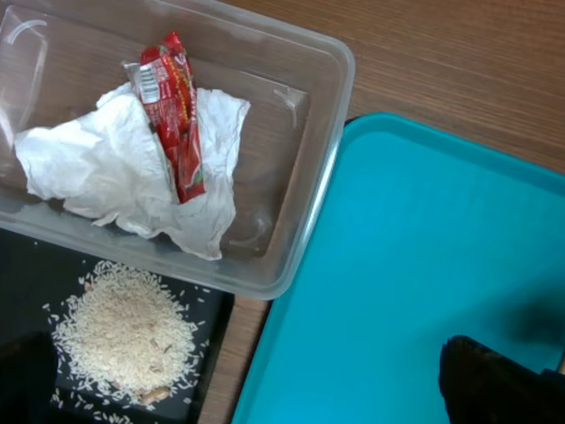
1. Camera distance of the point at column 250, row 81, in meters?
0.363 meters.
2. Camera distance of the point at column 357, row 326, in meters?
0.382 meters.
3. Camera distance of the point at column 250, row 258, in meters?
0.370 meters.
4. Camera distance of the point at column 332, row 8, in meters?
0.371 meters.
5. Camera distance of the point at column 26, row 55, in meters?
0.344 meters.
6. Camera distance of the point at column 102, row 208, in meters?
0.332 meters.
